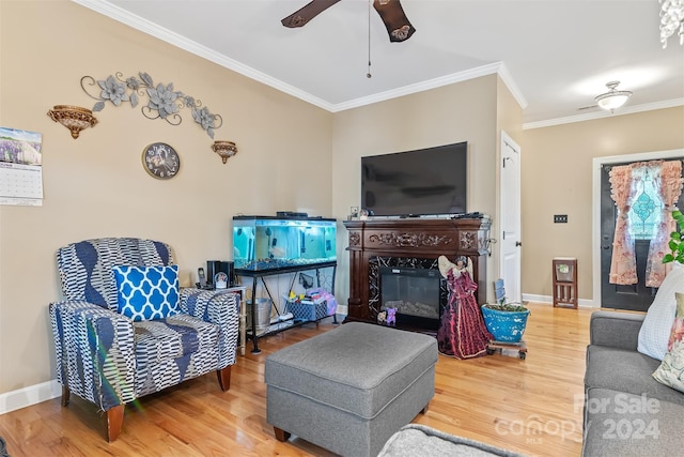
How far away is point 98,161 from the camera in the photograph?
97.9 inches

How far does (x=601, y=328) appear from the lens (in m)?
1.89

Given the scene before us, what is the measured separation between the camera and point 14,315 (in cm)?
213

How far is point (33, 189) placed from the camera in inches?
86.3

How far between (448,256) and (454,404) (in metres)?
1.43

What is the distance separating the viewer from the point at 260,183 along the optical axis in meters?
3.65

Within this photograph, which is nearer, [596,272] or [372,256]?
[372,256]

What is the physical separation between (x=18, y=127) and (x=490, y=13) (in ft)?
10.4

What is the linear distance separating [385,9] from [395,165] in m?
2.09

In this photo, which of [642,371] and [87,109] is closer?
[642,371]

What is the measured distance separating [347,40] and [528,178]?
3598mm

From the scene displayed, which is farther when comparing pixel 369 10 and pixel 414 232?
pixel 414 232

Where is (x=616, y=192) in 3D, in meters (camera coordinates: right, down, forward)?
(3.50, -0.46, 4.57)

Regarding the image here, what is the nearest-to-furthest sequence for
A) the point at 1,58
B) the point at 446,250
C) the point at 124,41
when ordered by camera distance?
the point at 1,58 → the point at 124,41 → the point at 446,250

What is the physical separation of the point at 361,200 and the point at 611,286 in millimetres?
3448

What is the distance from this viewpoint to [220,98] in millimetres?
3277

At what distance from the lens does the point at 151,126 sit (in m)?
2.78

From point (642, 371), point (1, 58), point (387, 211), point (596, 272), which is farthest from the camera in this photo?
point (596, 272)

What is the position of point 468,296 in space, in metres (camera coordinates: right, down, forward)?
(1.08, 0.59, 3.07)

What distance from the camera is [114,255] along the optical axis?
2.38 meters

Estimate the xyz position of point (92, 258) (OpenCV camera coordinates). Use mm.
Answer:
(-1586, 190, 2279)

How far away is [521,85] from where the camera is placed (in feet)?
12.7

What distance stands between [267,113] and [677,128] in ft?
15.7
